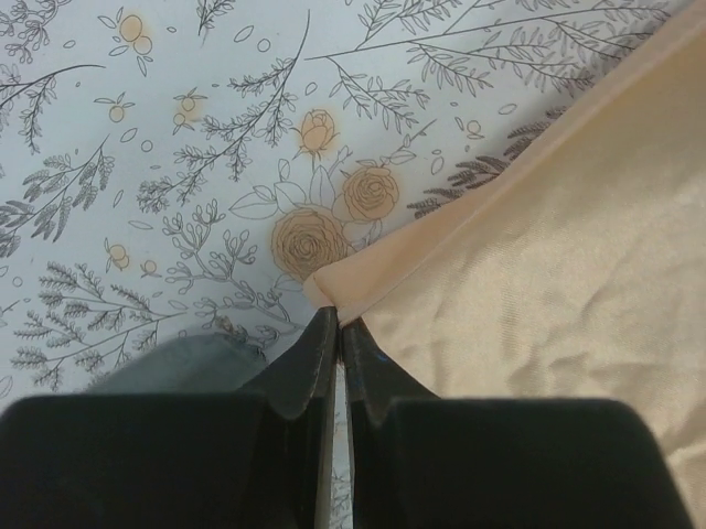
40 cm: is the flowered tablecloth @ column 166, row 165 farther than that from the camera? (yes/no)
no
Tell me how far into the scene the spot at pixel column 65, row 111 sits, measured from the camera. In centimetres, please. A rough figure will do. Answer in a sentence.
The image puts the spot at pixel column 65, row 111 at a depth of 23 cm.
Checking: how far is the spot at pixel column 539, row 118 from the napkin @ column 552, row 288 (centimetres)? A rough figure will do. Answer in a sentence.
Measured in 3D, the distance from the spot at pixel column 539, row 118 to the napkin @ column 552, row 288 is 8 cm.
